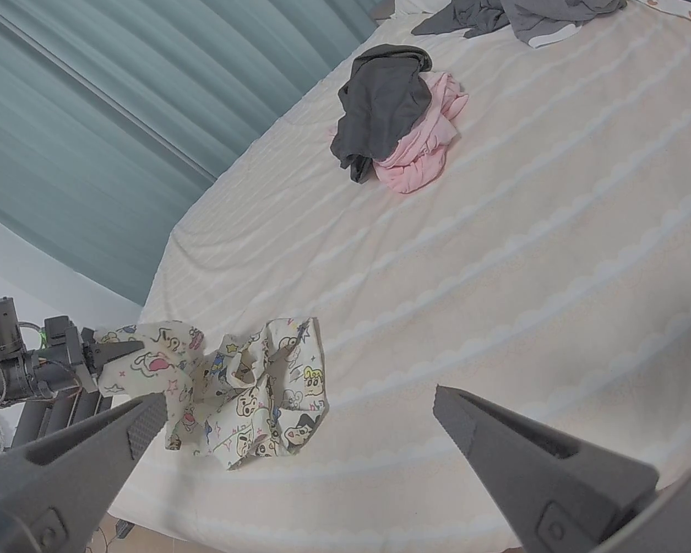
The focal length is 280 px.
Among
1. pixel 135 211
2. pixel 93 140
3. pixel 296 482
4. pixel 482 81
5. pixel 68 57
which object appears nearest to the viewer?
pixel 296 482

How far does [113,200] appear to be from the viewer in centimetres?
152.1

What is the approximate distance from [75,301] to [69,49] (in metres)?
1.981

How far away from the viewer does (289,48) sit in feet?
3.881

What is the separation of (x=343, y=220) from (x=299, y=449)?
0.363m

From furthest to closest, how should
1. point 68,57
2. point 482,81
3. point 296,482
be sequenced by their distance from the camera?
point 68,57, point 482,81, point 296,482

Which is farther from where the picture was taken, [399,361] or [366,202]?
[366,202]

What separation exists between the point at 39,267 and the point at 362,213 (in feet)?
9.166

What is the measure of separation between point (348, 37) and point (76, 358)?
169.9 centimetres

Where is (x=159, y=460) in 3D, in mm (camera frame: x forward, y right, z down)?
(468, -376, 407)

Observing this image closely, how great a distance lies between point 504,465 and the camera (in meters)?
0.066

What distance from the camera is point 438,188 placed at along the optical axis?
391 mm

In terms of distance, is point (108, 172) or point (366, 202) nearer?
point (366, 202)

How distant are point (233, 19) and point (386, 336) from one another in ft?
5.235

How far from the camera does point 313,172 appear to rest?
67.1 centimetres

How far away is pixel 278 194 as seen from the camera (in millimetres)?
732

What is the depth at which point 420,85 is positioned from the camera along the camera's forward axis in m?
0.391

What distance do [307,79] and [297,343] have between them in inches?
58.32

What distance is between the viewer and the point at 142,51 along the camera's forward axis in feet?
3.162

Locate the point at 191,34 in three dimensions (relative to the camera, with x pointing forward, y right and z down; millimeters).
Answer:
(993, -728, -1221)

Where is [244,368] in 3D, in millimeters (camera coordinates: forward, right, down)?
(402, -148, 141)

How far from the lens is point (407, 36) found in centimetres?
70.7
